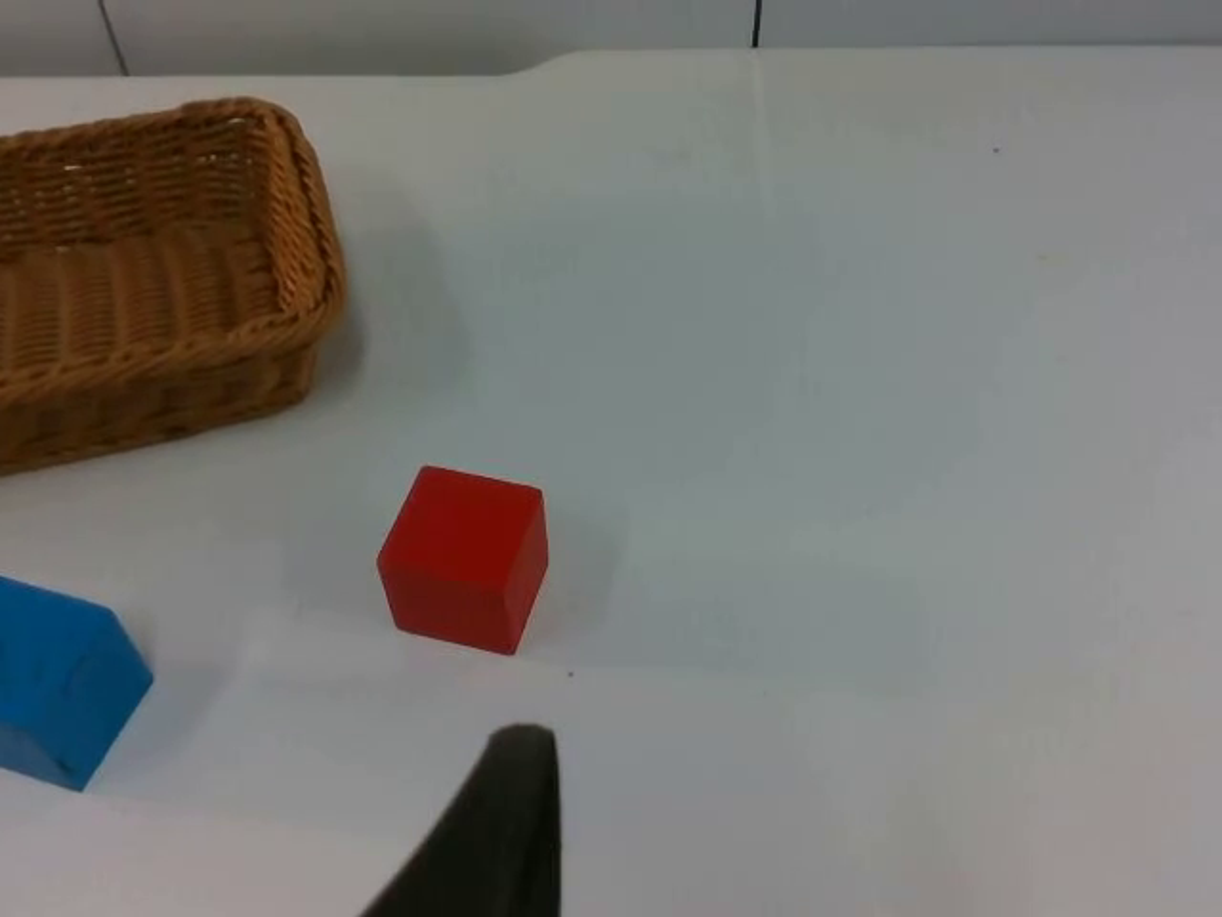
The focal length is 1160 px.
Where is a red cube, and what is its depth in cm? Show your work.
Location: (463, 558)
Opposite edges: (443, 641), (483, 475)
Apparent size = sqrt((483 - 443)**2 + (641 - 475)**2) = 171 px
True size ~ 6.6 cm
Depth = focal length * true size / apparent size = 1160 * 6.6 / 171 = 44.8 cm
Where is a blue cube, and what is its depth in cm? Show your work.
Location: (58, 677)
Opposite edges: (34, 776), (83, 603)
Apparent size = sqrt((83 - 34)**2 + (776 - 603)**2) = 180 px
True size ~ 6.3 cm
Depth = focal length * true size / apparent size = 1160 * 6.3 / 180 = 40.6 cm
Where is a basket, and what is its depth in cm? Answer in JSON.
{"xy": [155, 277], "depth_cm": 57.2}
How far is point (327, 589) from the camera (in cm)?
47.2
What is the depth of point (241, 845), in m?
0.405
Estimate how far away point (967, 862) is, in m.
0.399
